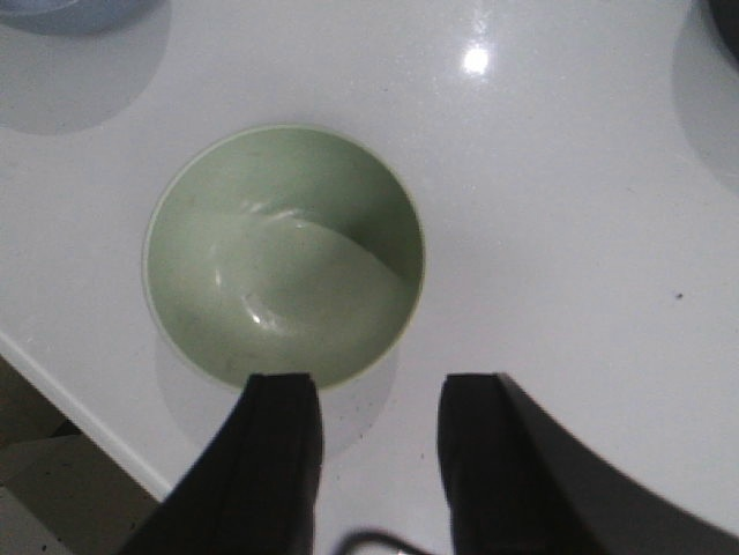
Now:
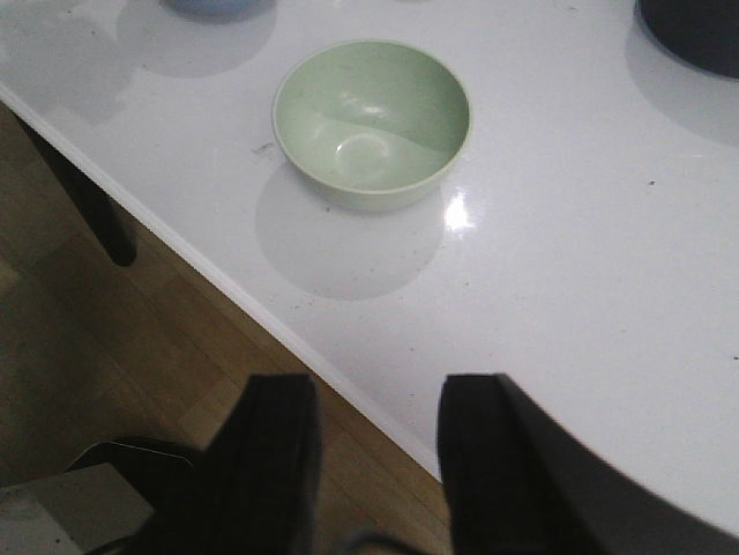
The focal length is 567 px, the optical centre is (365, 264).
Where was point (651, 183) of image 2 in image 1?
[679, 296]
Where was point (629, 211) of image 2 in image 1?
[643, 336]
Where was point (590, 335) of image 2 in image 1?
hidden
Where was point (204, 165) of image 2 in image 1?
[83, 282]
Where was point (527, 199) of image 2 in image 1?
[507, 321]
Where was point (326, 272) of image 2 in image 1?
hidden
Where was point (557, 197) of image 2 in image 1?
[547, 316]
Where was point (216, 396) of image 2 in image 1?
hidden
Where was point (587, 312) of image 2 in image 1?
hidden
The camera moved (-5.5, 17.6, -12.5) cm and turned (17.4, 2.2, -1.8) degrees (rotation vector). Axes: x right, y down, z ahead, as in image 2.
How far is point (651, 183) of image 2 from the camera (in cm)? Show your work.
Same point in image 1: (679, 296)
Lens distortion: small
Corrected for the turn = (679, 296) rotated by (-17.4, -2.2, 1.8) degrees = (667, 485)
Parallax in y = 485 - 183 = 302 px
Pixels from centre = 485 - 264 = 221 px
Depth = (focal length * move down - pixels from centre * move ahead) / parallax = (567 * 17.6 - 221 * (-12.5)) / 302 = (9979.2 - (-2762.5)) / 302 = 12741.7 / 302 = 42.2 cm
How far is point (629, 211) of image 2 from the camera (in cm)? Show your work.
Same point in image 1: (643, 336)
Lens distortion: small
Corrected for the turn = (643, 336) rotated by (-17.4, -2.2, 1.8) degrees = (635, 530)
Parallax in y = 530 - 211 = 319 px
Pixels from centre = 530 - 264 = 266 px
Depth = (focal length * move down - pixels from centre * move ahead) / parallax = (567 * 17.6 - 266 * (-12.5)) / 319 = (9979.2 - (-3325)) / 319 = 13304.2 / 319 = 41.7 cm
